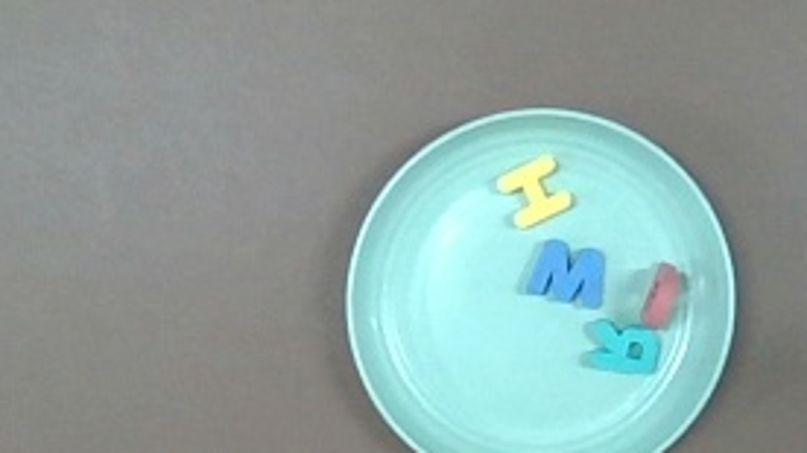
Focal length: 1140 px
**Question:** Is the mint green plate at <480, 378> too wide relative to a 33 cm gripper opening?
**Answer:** No.

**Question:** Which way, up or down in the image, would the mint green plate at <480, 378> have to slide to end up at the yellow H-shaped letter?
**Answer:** Up.

